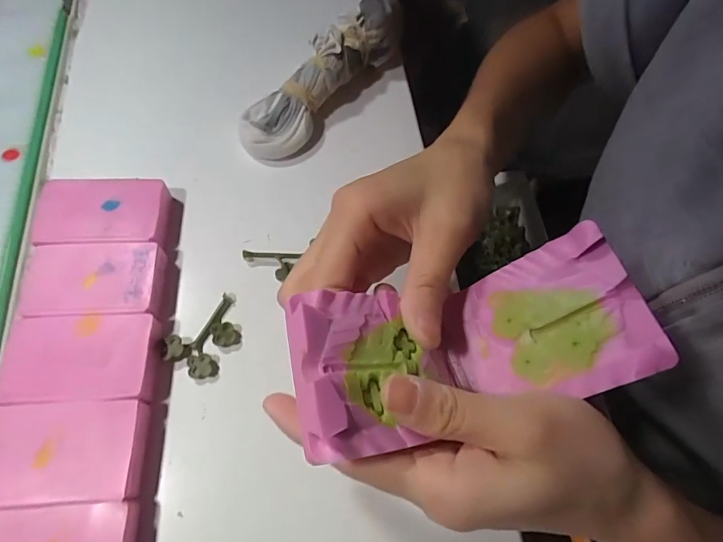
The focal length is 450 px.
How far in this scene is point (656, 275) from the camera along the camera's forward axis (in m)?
0.215

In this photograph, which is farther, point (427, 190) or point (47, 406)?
point (47, 406)

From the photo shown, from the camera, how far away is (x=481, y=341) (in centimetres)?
19.4

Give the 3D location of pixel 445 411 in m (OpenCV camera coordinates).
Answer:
(0.029, 0.049, 0.156)

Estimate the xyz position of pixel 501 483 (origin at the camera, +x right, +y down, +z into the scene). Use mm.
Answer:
(46, 70, 149)

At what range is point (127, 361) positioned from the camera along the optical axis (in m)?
0.230

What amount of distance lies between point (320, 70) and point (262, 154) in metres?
0.070

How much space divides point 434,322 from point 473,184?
0.062 meters

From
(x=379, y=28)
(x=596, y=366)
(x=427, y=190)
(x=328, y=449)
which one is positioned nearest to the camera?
(x=328, y=449)

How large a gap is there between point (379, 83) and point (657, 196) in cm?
21.6

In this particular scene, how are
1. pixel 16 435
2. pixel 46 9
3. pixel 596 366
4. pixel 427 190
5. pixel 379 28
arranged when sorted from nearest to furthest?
1. pixel 596 366
2. pixel 427 190
3. pixel 16 435
4. pixel 379 28
5. pixel 46 9

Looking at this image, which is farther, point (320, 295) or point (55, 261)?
point (55, 261)

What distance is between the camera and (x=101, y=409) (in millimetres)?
218

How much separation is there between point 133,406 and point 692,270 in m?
0.267

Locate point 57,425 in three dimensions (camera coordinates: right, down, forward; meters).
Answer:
(-0.145, 0.074, 0.213)

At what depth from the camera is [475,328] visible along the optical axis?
0.645ft

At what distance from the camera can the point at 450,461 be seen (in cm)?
15.9

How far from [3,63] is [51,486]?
0.300 m

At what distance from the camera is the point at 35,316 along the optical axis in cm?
23.6

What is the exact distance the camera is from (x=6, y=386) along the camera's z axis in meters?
0.220

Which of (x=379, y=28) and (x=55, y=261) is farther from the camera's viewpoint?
(x=379, y=28)

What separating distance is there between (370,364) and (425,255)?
0.167 ft

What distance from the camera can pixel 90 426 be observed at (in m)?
0.215
